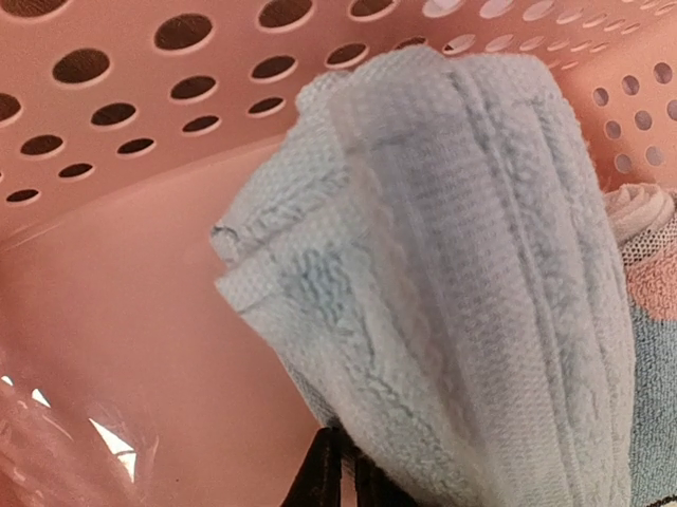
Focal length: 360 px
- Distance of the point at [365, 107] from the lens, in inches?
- Estimated at 1.8in.
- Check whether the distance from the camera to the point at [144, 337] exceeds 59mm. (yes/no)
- yes
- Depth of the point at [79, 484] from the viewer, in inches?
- The depth is 2.9in.
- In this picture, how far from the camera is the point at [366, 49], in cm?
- Approximately 6.7cm.
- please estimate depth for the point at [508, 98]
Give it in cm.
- The depth is 4.6cm.
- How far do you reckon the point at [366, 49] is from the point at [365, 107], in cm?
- It's about 3.0cm.
